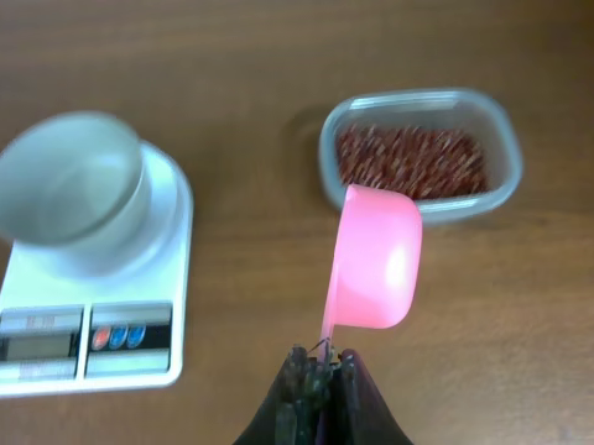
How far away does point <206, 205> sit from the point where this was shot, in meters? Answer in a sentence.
Point <206, 205> has a depth from the camera of 0.406 meters.
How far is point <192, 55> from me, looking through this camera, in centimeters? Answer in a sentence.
Relative to the camera, point <192, 55> sits at a depth of 49.6 centimeters.
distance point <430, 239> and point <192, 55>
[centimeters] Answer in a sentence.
Measured point to point, point <430, 239> and point <192, 55> are 35.6 centimeters apart.
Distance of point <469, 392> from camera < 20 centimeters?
No.
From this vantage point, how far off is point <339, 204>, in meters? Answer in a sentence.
The estimated depth of point <339, 204> from the camera is 0.317 meters.
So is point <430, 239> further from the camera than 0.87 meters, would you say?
No.
